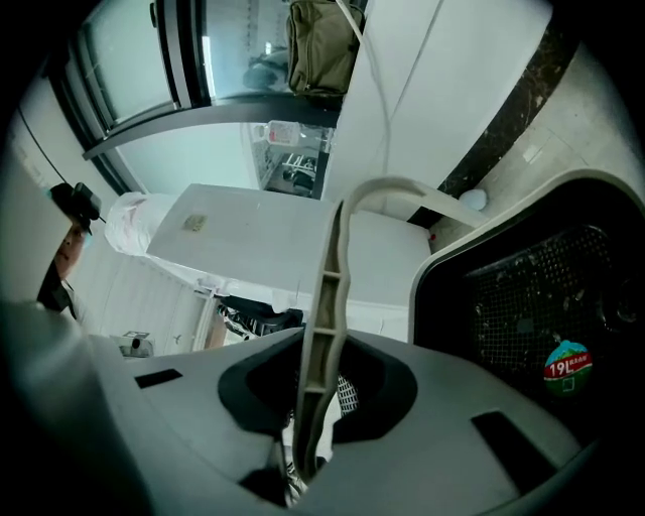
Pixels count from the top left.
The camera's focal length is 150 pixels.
distance camera point [262, 280]
I need it in millimetres. A rough figure will do. Format: JSON Answer: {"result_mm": 308}
Farther one, point [445, 222] or point [443, 178]? Format: JSON Answer: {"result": "point [445, 222]"}
Depth-wise, which is further back, point [359, 239] or point [236, 255]? Format: JSON Answer: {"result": "point [359, 239]"}
Report the depth value at point [288, 202]. I need it in millimetres. A rough figure will do. Format: JSON Answer: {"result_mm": 412}
Please report the distance between the lens and point [235, 205]. I need it in millimetres. A rough figure will do. Format: JSON Answer: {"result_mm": 382}
Please compute the straight-line distance between point [288, 202] and point [236, 255]. I need it in millimetres. A rough figure will do. Format: JSON Answer: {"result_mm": 203}
